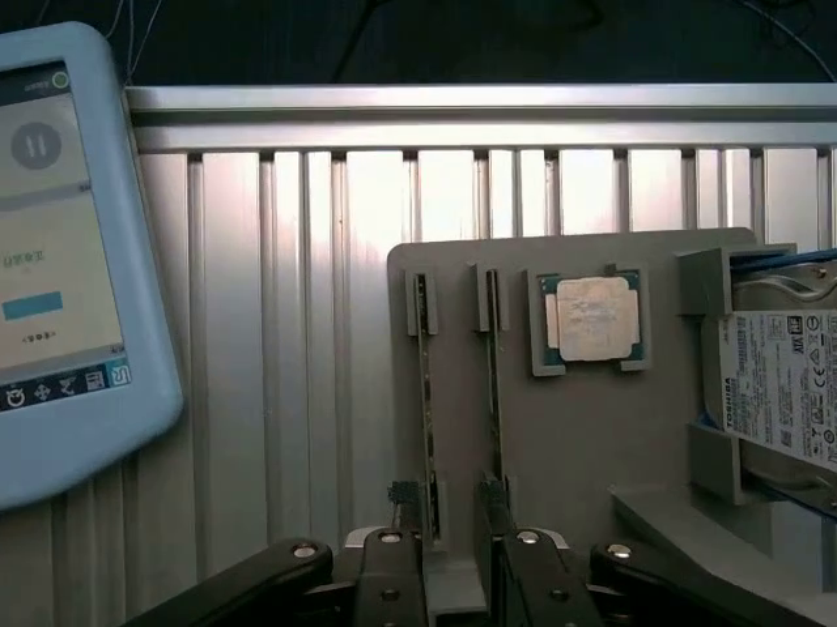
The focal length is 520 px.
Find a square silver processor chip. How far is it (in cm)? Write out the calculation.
Pixel: (594, 310)
Endpoints: (547, 320), (638, 317)
Size in pixels = sqrt((638 - 547)**2 + (320 - 317)**2) = 91 px
True size ~ 4.9 cm
Depth = focal length * true size / size in pixels = 520 * 4.9 / 91 = 28.0 cm
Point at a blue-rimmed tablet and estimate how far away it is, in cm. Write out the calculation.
Pixel: (88, 371)
Endpoints: (90, 29), (90, 473)
Size in pixels = 473 - 29 = 444 px
True size ~ 21.9 cm
Depth = focal length * true size / size in pixels = 520 * 21.9 / 444 = 25.6 cm
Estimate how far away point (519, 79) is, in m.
1.100
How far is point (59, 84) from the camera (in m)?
0.253
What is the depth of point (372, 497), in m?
0.284
